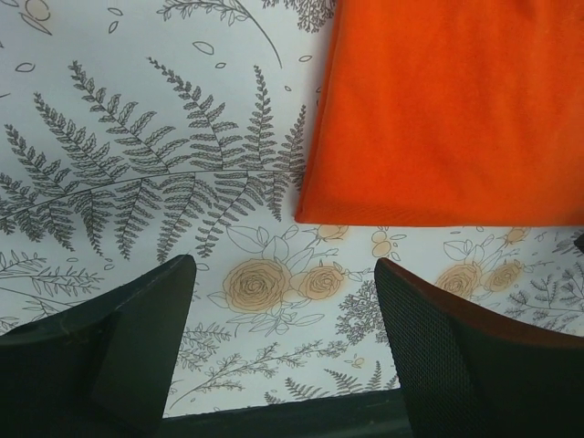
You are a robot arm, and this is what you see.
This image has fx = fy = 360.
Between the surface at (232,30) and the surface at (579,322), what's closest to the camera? surface at (232,30)
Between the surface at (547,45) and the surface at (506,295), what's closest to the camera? surface at (547,45)
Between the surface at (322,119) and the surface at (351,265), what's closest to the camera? surface at (322,119)
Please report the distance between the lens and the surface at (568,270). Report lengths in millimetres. 282
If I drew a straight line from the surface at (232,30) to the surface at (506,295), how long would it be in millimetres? 272
